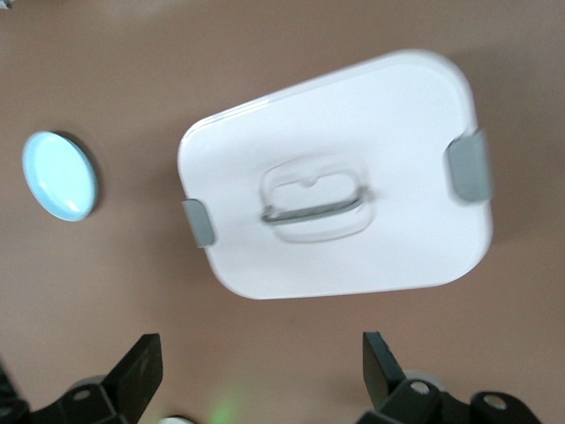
Checking the spot at pixel (288, 202) against the spot at pixel (417, 394), the farther from the camera turns out to be the spot at pixel (288, 202).
By my estimate, the spot at pixel (331, 325) is 60.8 centimetres from the camera.
Relative to the spot at pixel (281, 132), the spot at pixel (76, 24) is further back by 21.9 centimetres.
When the spot at pixel (209, 201) and the spot at pixel (378, 207) are compared by distance to the camera, the closer is the spot at pixel (378, 207).
Measured in 3D, the distance from the spot at pixel (209, 201) to the spot at pixel (281, 132) is 12.9 centimetres.
